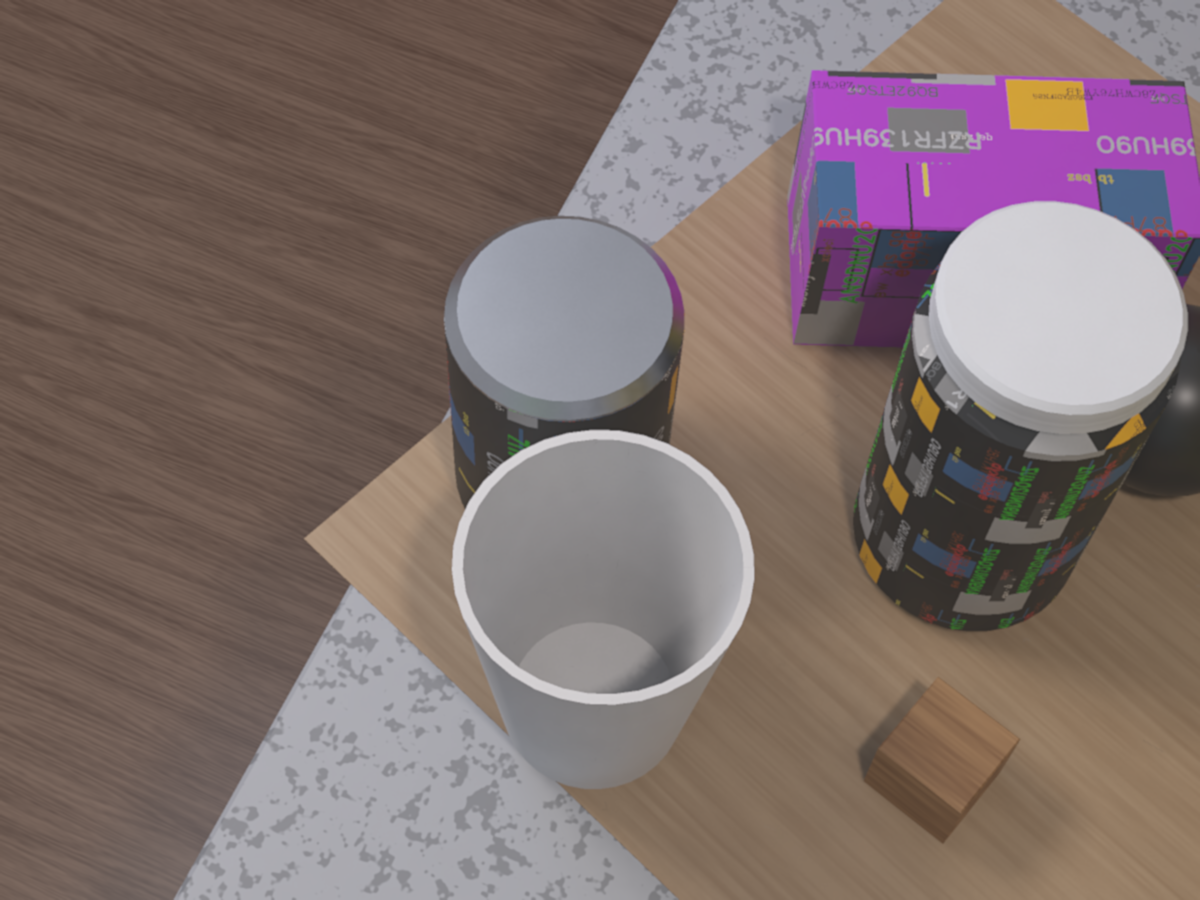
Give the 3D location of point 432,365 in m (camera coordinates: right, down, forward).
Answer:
(-0.123, -0.062, 1.475)

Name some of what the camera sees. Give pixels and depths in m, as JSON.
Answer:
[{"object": "can", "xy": [558, 341], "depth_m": 0.609}, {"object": "cup", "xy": [600, 598], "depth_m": 0.668}]

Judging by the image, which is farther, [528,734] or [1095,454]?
[528,734]

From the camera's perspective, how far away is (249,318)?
4.886 ft

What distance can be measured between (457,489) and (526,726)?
0.397 feet

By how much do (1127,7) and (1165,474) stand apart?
0.241m

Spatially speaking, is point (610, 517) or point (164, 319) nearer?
point (610, 517)

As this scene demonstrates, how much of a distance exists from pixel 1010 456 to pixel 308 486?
90.9 cm

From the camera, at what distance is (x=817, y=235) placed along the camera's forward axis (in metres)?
0.677

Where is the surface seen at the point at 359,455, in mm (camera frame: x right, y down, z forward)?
(-172, 4, 1438)

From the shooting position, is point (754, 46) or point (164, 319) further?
point (164, 319)

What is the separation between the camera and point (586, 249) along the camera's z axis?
62.5 cm

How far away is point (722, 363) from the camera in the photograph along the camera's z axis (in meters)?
0.735

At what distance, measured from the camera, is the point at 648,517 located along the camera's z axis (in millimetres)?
622

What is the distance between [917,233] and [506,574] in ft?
0.599

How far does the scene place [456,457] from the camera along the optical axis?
0.677 m

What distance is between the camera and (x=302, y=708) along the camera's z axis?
2.191 feet

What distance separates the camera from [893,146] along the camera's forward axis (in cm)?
68.8
